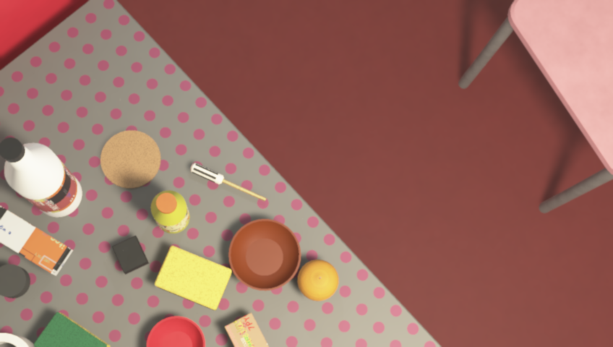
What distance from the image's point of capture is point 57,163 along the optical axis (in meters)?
1.227

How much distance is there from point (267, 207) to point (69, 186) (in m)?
0.323

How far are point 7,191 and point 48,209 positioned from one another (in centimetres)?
11.8

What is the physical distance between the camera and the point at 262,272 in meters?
1.397

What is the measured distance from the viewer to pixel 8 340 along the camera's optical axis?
4.271 ft

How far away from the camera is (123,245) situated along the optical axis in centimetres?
137.2

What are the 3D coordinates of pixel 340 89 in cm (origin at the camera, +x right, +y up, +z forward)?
(8.8, 21.7, 220.6)

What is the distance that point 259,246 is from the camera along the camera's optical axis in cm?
140.6

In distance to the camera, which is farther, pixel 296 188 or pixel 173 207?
pixel 296 188

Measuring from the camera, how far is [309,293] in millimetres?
1351

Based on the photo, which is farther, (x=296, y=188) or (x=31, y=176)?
(x=296, y=188)

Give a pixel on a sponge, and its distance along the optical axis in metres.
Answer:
[193,277], 1.355 metres

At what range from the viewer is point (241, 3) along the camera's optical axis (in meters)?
2.238

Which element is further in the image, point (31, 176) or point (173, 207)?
point (173, 207)

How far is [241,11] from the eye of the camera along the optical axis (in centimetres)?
223.3

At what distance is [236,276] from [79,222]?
10.83 inches

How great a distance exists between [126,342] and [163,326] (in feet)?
0.220

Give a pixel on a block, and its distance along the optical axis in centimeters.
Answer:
(130, 254), 136.9 centimeters

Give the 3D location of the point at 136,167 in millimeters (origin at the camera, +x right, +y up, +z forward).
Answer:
(-282, 10, 1420)
